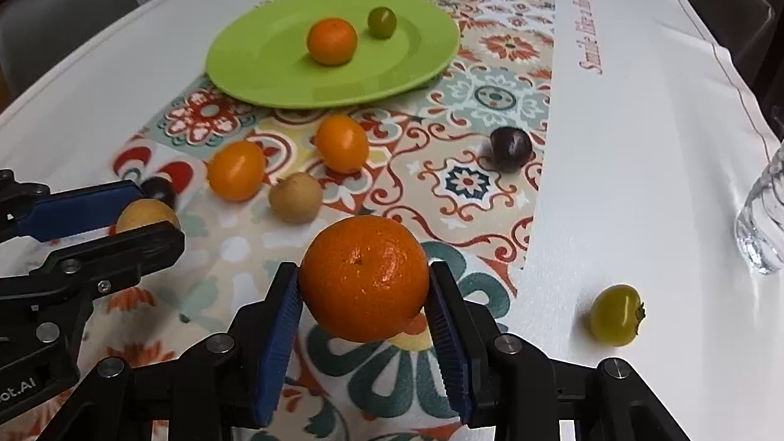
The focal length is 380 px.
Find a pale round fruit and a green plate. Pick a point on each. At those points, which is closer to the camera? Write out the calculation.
Pale round fruit: at (294, 199), depth ≈ 18.9 cm
Green plate: at (259, 62), depth ≈ 31.4 cm
Comparison: 18.9 < 31.4
Answer: pale round fruit
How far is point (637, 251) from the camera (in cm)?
17.4
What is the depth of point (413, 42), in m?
0.32
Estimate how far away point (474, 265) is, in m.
0.18
